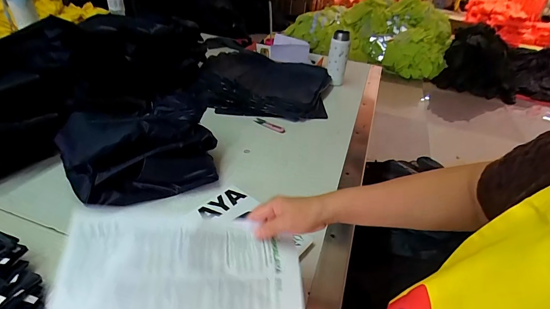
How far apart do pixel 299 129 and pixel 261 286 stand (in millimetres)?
563

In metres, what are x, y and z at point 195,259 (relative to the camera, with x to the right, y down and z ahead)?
(-0.097, 0.128, 0.381)

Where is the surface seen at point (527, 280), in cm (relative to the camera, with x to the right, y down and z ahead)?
(14.8, 7.4, 18.3)

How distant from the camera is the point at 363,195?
42.4 cm

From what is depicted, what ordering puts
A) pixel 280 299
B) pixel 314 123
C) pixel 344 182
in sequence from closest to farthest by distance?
pixel 280 299 → pixel 344 182 → pixel 314 123

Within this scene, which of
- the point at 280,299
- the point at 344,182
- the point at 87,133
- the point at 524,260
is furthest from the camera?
the point at 344,182

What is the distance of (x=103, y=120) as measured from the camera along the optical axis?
664 millimetres

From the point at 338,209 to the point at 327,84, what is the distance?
789mm

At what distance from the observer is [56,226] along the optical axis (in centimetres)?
54.6

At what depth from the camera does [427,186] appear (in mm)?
403

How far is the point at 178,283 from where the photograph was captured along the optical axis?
36.2 centimetres

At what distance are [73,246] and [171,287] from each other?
0.123 metres

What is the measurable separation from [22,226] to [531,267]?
0.697 meters

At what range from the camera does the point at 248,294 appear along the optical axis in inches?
15.18

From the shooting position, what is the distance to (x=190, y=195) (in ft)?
2.059

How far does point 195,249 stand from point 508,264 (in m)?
0.315

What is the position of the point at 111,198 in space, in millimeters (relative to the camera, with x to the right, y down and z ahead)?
(-307, 82, 586)

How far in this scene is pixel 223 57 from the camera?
1.118m

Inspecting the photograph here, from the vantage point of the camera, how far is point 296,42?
45.07 inches

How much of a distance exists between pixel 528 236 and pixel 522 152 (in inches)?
5.18

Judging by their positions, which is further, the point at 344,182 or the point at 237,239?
the point at 344,182

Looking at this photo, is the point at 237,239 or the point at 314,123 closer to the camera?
the point at 237,239
